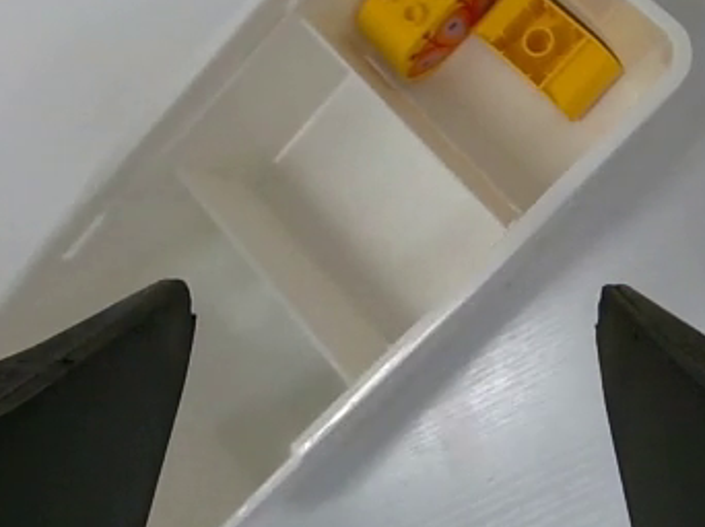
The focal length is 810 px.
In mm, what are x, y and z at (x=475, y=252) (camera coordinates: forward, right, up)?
(365, 56, 5)

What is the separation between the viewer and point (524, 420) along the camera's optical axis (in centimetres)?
36.1

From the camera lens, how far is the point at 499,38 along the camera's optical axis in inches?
13.29

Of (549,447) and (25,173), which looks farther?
(25,173)

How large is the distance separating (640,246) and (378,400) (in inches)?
5.49

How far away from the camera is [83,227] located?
35.7 cm

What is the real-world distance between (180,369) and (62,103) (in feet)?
1.182

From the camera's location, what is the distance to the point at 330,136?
1.296 feet

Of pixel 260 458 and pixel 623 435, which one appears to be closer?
pixel 623 435

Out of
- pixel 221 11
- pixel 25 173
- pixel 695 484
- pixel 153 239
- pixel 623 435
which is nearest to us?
pixel 695 484

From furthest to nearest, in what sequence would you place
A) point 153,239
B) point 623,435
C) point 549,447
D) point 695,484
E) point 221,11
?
point 221,11
point 153,239
point 549,447
point 623,435
point 695,484

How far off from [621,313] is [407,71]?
9.52 inches

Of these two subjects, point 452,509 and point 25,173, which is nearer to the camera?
point 452,509

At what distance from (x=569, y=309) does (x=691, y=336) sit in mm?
245

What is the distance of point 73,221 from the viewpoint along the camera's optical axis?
34.7cm

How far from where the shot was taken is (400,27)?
33.7 centimetres

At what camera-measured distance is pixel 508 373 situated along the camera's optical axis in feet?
1.193

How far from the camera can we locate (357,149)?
1.277ft

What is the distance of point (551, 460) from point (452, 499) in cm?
5.0

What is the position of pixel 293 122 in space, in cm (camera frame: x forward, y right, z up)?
(39.1, -2.8, 6.9)

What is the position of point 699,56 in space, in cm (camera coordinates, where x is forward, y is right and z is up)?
(32.9, 14.9, 8.8)

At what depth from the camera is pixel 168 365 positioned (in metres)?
0.142

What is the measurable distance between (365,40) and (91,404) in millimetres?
281
